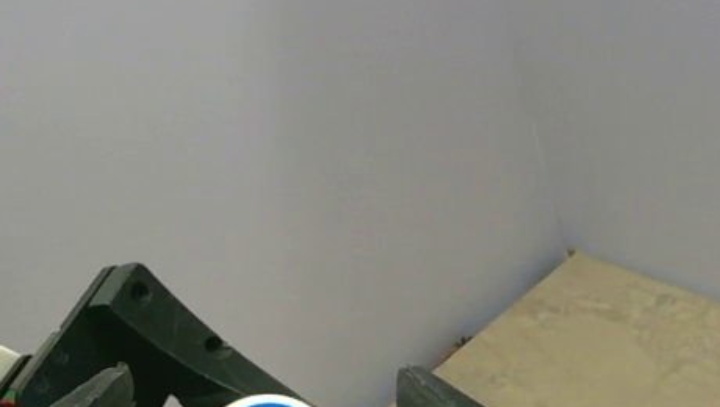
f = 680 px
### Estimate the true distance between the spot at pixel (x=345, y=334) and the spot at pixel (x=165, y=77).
0.385 metres

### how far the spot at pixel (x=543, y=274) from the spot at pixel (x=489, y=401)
0.246 metres

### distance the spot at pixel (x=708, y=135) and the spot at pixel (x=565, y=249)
0.317 metres

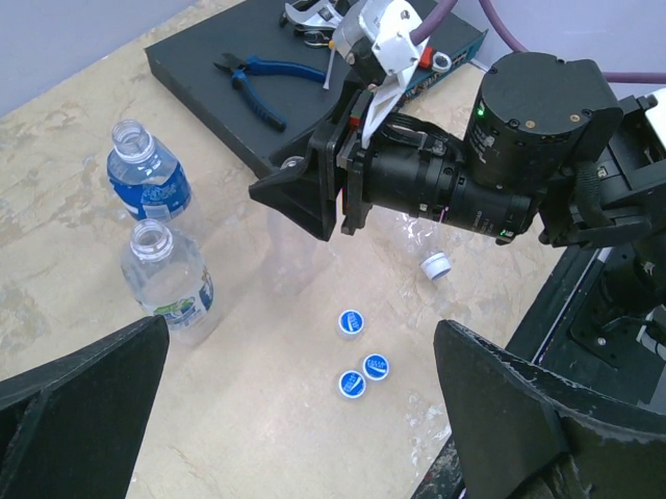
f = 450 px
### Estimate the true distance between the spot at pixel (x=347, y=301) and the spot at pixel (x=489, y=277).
0.189 metres

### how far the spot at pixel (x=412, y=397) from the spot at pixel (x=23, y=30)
0.662 metres

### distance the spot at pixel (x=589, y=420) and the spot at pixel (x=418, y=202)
0.241 metres

